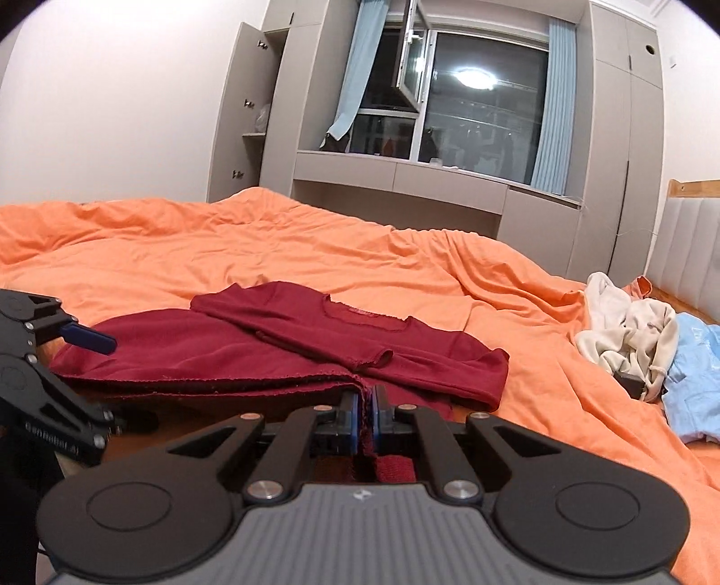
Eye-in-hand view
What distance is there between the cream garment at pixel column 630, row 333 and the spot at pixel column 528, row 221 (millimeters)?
1353 millimeters.
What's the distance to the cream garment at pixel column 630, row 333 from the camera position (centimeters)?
55 centimeters.
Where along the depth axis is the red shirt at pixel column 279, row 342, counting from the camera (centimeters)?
43 centimeters.
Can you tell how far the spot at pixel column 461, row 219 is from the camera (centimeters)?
193 centimeters.
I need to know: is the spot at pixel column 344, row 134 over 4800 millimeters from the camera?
No.
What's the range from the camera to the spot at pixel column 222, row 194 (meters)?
2.19 meters.
